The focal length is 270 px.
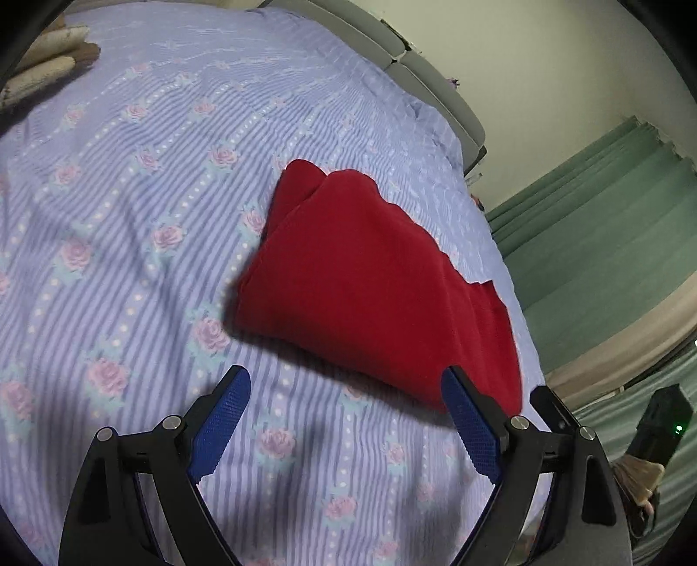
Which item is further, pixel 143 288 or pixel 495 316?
pixel 495 316

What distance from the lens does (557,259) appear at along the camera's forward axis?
4.520ft

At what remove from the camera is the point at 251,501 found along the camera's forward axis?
0.363ft

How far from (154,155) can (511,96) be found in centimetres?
235.6

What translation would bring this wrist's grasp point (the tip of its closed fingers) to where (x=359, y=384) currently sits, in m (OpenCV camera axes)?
(0.011, 0.030, 0.062)

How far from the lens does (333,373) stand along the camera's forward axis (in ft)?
0.593

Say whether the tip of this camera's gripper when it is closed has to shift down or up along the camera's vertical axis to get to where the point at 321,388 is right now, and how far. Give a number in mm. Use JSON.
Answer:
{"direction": "down", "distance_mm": 26}

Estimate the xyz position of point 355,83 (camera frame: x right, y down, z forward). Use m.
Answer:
(0.038, -0.770, 0.745)

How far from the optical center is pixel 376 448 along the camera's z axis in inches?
7.12

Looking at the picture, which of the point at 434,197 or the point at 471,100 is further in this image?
the point at 471,100

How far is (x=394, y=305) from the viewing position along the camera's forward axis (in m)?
0.171

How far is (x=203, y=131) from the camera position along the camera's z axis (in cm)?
17.2

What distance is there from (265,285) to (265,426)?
8.0 centimetres

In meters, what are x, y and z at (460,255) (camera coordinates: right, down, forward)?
(0.213, -0.076, 0.461)

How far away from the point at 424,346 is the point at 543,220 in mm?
2103

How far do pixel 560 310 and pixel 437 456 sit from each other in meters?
1.598

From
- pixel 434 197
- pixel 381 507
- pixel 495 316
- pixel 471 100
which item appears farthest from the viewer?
pixel 471 100

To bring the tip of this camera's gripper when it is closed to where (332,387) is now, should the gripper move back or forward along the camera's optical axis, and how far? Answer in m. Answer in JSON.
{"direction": "forward", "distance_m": 0.046}

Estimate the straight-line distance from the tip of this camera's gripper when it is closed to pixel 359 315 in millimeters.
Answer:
34

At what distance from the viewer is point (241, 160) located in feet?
0.621

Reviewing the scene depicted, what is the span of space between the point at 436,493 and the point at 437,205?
0.505m

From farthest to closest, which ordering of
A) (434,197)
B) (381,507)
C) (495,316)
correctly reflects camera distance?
1. (434,197)
2. (495,316)
3. (381,507)

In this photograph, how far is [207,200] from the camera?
0.159 m

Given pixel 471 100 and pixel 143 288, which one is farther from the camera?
pixel 471 100

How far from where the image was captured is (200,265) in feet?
0.469

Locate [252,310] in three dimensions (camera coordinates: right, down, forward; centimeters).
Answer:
(-4.8, 0.7, 13.4)

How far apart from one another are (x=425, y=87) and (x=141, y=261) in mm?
1874
